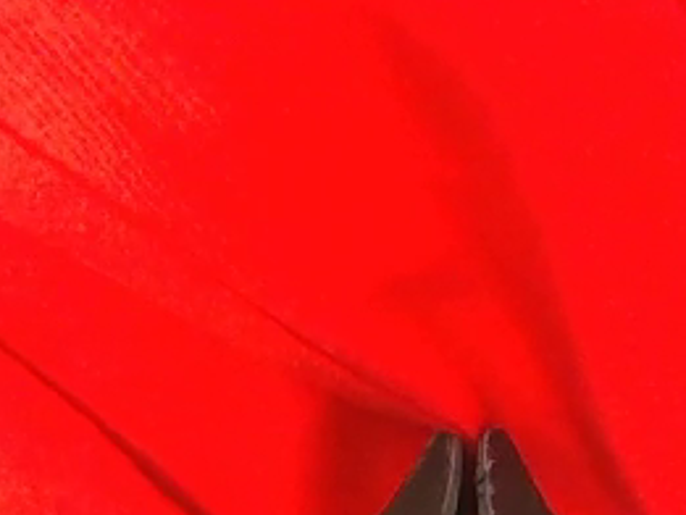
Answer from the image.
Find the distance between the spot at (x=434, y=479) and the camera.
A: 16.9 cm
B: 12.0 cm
B
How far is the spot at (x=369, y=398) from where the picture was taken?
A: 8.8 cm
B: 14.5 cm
B
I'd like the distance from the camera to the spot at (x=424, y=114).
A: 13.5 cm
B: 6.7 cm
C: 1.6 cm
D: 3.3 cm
A
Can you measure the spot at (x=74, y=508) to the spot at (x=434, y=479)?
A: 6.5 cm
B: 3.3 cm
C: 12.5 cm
A
